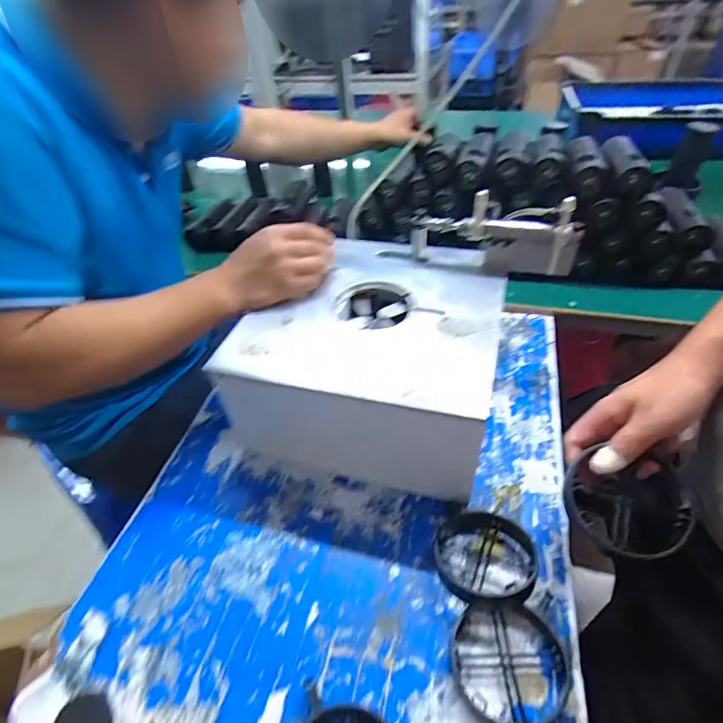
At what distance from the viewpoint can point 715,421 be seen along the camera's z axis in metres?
0.401

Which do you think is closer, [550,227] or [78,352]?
[78,352]

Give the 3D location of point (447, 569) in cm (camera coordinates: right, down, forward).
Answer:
(9.2, 22.3, 45.4)

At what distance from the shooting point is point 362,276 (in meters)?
0.582

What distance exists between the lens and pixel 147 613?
43.6 cm

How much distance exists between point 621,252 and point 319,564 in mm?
680

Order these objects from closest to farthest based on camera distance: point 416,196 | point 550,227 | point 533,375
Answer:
point 550,227 < point 533,375 < point 416,196

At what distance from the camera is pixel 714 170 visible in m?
1.126

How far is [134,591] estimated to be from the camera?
1.485 feet

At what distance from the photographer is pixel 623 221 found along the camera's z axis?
0.699 m

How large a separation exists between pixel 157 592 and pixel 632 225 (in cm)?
83.9

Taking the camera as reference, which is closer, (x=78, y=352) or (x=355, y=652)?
(x=355, y=652)

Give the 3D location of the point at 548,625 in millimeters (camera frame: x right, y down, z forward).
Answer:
(179, 253, 405)

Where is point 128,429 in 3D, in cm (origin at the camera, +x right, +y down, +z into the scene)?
(-36.8, 10.9, 68.0)

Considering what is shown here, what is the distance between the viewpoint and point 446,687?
1.233 feet

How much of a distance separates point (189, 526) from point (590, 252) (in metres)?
0.735

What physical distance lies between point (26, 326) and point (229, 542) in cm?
31.0

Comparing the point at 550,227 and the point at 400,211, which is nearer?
the point at 550,227

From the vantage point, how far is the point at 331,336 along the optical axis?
0.513 meters

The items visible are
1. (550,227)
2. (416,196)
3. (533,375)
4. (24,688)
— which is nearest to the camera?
(24,688)

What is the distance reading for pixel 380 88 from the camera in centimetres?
209.2

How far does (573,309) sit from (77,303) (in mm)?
721

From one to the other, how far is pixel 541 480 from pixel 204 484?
419mm
